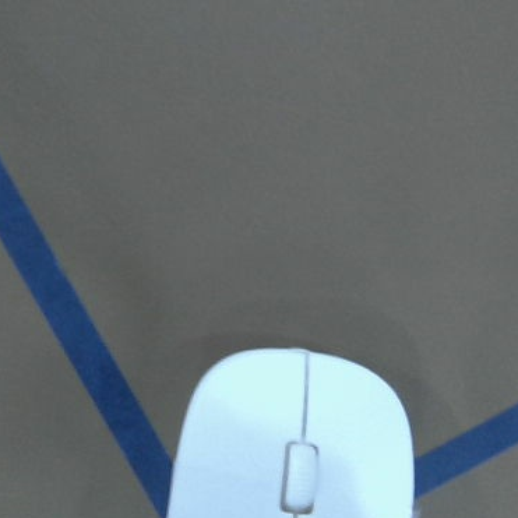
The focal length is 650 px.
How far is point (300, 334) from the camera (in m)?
0.172
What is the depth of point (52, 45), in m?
0.163
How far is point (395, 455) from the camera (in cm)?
14.9
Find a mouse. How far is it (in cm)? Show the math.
Pixel: (291, 489)
Edges: (175, 464), (412, 464)
Span in the image = 412 - 175 = 237 px
True span ≈ 5.5 cm
Depth = focal length * true span / span in the image = 650 * 5.5 / 237 = 15.1 cm
